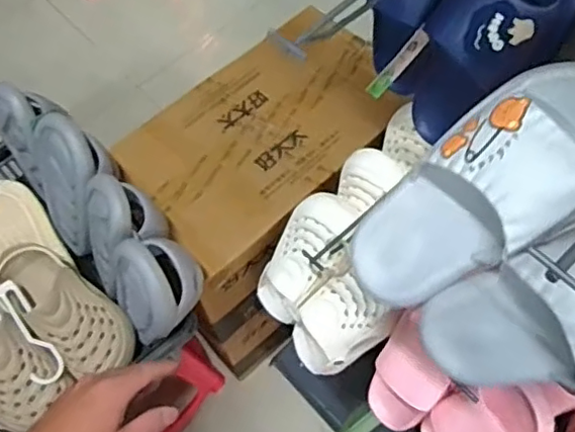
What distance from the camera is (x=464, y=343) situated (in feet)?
1.812

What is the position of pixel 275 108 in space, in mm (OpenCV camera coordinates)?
(-23, -196, 1093)

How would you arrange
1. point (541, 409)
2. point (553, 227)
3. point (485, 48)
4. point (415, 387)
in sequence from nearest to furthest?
point (553, 227) < point (485, 48) < point (541, 409) < point (415, 387)

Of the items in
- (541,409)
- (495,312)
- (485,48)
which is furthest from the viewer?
(541,409)

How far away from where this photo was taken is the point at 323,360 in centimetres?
94.3

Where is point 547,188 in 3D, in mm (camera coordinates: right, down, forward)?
(191, -21, 448)

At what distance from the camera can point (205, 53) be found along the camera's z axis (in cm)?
213.7

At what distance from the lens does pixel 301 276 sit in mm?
918

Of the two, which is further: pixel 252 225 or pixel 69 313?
pixel 252 225

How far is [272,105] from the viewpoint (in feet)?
3.597

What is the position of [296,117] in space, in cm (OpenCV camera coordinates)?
(1.5, -17.7, 108.0)

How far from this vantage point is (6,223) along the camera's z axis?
1.017 meters

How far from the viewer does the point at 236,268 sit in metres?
0.981

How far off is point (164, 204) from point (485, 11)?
600 millimetres

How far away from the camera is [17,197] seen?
40.82 inches

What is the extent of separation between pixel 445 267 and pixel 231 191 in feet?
1.731

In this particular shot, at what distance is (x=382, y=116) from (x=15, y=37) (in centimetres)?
141.2

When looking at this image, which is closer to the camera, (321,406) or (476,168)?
(476,168)

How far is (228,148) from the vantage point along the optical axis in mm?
1054

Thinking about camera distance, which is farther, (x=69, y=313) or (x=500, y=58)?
(x=69, y=313)

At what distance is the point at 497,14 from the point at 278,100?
0.567 metres

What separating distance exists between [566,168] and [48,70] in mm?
1858

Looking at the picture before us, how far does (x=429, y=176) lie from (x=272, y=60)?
0.709 metres
